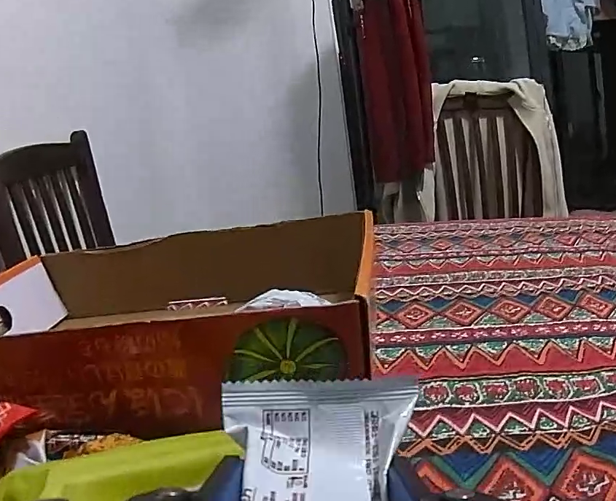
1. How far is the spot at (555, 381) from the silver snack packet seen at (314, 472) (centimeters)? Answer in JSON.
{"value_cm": 20.1}
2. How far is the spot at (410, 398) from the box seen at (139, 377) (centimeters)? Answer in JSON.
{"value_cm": 15.7}
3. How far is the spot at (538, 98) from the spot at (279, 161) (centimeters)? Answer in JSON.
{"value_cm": 94.4}
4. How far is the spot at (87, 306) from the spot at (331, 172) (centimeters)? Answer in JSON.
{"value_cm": 156.4}
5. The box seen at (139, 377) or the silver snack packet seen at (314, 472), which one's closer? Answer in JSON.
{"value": "silver snack packet"}
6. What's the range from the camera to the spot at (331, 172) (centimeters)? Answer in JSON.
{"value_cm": 199.9}
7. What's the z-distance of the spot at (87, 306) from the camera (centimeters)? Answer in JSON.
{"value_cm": 50.2}
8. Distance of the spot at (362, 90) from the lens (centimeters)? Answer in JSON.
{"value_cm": 161.1}
